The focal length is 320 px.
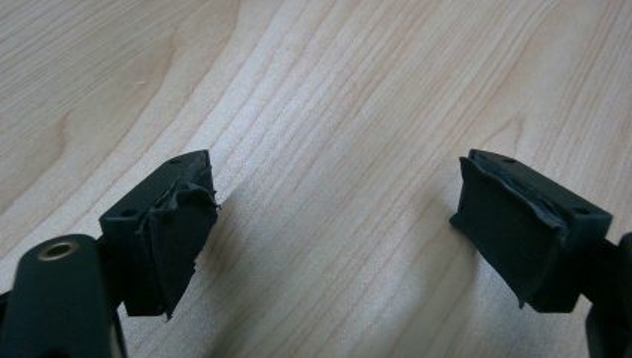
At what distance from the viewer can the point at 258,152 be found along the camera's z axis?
0.11m

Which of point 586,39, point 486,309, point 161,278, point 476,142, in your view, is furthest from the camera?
point 586,39

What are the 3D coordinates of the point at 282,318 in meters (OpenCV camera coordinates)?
(-0.009, 0.038, 0.088)

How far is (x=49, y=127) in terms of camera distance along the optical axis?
113 millimetres

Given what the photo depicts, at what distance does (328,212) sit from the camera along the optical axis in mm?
101

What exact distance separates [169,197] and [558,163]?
12.1 cm

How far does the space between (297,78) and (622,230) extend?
0.386ft

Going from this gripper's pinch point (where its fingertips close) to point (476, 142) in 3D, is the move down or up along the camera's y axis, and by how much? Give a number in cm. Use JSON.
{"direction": "up", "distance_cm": 1.9}

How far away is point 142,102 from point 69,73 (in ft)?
0.11

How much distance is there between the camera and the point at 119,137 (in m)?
0.11

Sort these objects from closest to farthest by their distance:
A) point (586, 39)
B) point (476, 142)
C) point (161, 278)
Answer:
point (161, 278) → point (476, 142) → point (586, 39)

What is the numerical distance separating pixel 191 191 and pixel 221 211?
0.03 metres

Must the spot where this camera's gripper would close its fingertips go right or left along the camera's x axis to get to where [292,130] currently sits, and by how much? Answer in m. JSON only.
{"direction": "left", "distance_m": 0.018}

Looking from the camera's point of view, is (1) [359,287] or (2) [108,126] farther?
(2) [108,126]

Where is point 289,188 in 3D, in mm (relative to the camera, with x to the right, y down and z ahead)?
(-8, 3, 104)

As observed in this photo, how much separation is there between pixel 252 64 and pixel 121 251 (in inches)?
3.42

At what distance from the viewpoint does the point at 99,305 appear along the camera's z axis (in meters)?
0.05

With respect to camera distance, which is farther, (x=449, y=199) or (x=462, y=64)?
(x=462, y=64)

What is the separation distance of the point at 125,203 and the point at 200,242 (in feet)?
0.08

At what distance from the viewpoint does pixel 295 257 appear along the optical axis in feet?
0.31

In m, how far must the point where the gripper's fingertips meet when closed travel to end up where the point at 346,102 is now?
0.04

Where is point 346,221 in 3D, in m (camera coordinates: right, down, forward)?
(0.010, 0.013, 0.099)

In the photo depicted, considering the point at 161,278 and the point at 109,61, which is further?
the point at 109,61

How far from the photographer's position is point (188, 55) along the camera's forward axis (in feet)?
0.42

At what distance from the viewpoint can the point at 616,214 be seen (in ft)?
0.33

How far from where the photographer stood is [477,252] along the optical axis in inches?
3.83

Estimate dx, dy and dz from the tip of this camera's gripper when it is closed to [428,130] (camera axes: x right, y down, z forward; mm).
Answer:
(30, -24, 1)
